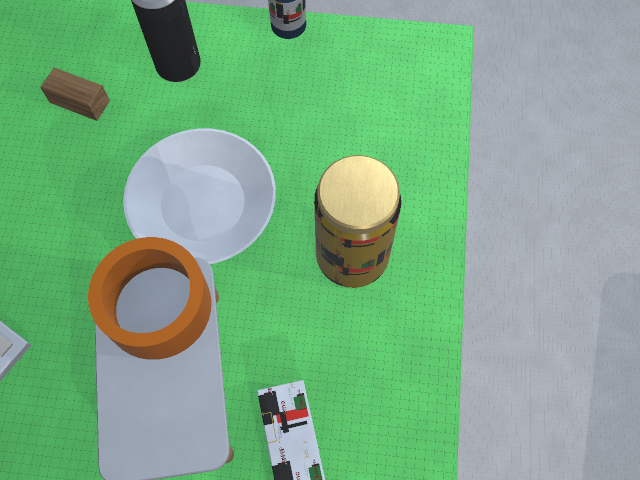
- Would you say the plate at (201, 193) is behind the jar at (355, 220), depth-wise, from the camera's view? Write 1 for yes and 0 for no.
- 1
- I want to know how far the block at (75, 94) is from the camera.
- 798 millimetres
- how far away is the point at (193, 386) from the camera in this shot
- 642 millimetres
